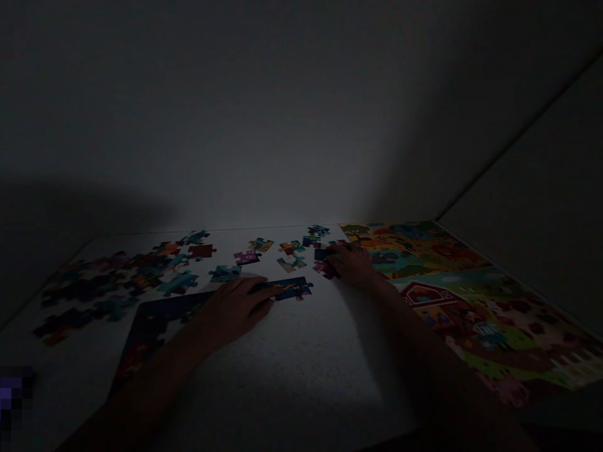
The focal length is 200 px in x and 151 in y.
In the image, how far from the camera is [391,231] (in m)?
0.552

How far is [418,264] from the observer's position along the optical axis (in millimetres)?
441

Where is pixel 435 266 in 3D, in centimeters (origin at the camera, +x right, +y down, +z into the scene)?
(30.5, 12.4, 44.1)

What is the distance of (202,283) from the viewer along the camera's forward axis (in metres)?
0.354

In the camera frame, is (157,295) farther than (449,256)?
No

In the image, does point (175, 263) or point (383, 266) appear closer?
point (175, 263)

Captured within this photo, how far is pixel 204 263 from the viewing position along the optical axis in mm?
391

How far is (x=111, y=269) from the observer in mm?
369

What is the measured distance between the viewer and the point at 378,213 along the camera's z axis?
1.888 feet

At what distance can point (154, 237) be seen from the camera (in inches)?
17.77

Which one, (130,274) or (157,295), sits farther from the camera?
(130,274)

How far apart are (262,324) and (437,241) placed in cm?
51.3

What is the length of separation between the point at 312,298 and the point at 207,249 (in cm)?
25.8

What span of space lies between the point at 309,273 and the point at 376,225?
0.294m

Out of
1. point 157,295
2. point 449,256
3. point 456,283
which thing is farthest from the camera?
point 449,256

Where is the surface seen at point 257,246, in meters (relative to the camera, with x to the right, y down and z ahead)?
(-0.100, 0.063, 0.446)

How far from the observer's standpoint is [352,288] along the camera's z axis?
341 millimetres

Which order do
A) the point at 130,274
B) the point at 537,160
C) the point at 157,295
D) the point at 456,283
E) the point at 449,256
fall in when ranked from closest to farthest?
the point at 157,295 < the point at 130,274 < the point at 456,283 < the point at 449,256 < the point at 537,160

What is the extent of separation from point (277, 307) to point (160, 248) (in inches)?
11.82

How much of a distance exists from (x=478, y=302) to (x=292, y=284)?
357 mm

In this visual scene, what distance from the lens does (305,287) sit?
362mm

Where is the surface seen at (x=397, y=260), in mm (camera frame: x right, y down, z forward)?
(221, 106, 446)

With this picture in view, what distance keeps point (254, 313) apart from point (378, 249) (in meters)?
0.329
